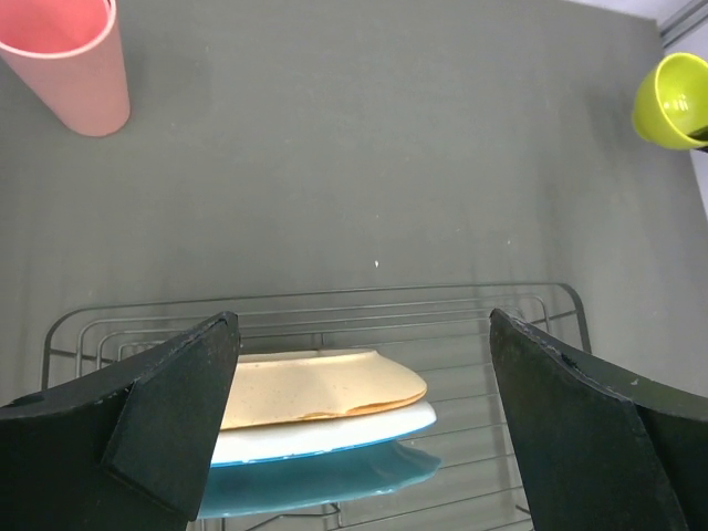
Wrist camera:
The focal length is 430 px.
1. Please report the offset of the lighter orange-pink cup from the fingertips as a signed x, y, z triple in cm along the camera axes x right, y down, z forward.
(-21.0, -14.9, 17.3)
